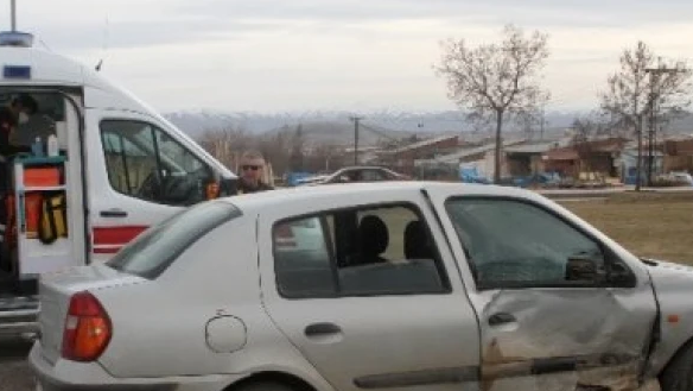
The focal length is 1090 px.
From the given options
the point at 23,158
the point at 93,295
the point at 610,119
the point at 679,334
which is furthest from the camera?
the point at 610,119

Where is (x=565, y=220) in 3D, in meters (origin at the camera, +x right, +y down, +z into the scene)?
(1.16, 0.14, 5.96)

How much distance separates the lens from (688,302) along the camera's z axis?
6062 millimetres

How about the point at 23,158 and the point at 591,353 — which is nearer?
the point at 591,353

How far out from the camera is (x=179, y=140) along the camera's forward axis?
378 inches

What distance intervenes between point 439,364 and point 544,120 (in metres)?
60.6

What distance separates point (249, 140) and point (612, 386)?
56132 millimetres

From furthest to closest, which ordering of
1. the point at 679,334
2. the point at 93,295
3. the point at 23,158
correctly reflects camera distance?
the point at 23,158 → the point at 679,334 → the point at 93,295

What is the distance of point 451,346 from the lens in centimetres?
537

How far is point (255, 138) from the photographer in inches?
3011

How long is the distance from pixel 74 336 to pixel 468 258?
2005 mm

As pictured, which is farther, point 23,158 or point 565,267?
point 23,158

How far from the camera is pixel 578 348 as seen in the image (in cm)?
571

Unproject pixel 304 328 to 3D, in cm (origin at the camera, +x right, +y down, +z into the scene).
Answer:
(-20, 63, 514)

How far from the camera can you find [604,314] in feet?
19.0

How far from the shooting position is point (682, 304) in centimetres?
603

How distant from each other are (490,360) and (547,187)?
2637 inches

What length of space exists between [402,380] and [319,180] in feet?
105

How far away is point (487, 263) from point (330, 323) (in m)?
0.95

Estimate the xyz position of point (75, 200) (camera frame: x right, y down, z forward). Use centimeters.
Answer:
(-238, 4, 947)

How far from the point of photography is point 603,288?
5.85m

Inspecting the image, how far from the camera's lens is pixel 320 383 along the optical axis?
515 cm

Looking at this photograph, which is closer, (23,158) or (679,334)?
(679,334)
